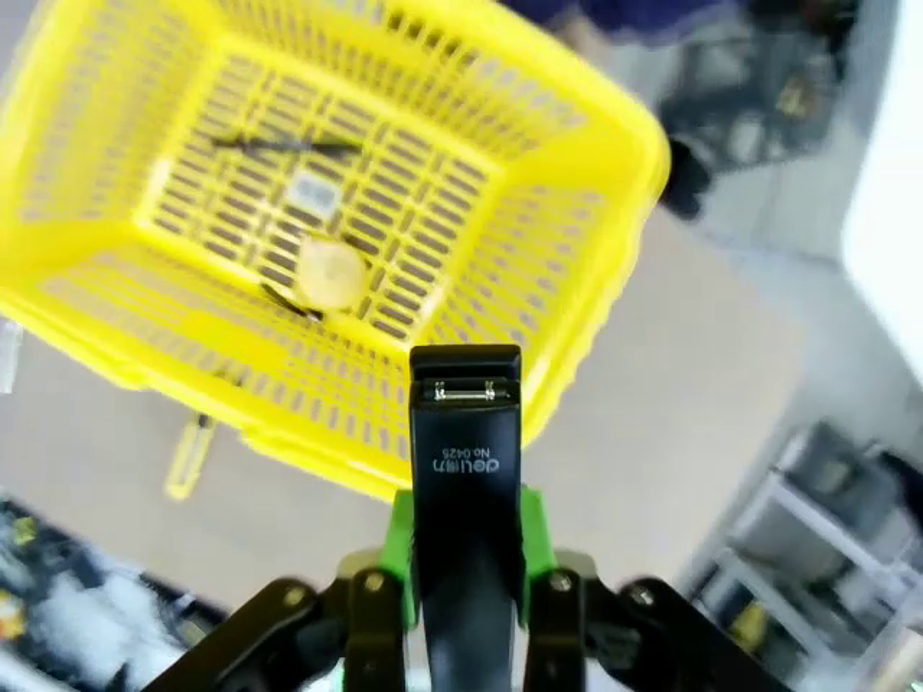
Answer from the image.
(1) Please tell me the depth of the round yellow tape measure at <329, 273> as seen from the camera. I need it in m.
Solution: Approximately 0.402 m.
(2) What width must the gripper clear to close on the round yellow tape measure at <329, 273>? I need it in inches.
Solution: 2.3 in
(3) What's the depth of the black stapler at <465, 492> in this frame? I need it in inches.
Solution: It's about 4.8 in away.
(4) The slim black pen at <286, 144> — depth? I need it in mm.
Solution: It's 385 mm away.
